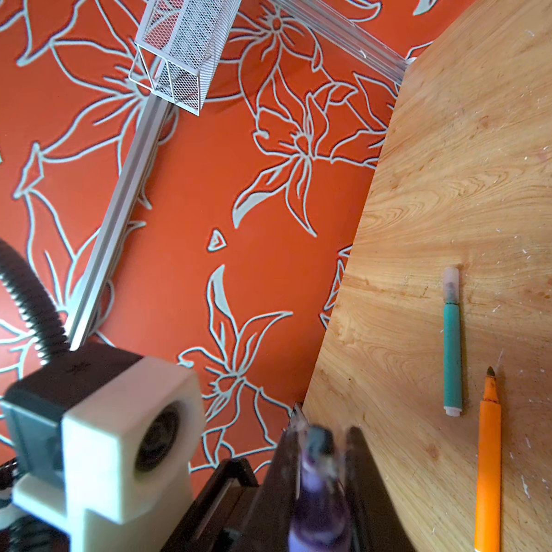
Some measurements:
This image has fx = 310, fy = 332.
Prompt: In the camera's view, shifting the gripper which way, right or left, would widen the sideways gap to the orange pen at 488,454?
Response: Left.

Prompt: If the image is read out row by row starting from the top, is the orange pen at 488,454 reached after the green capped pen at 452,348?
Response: Yes.

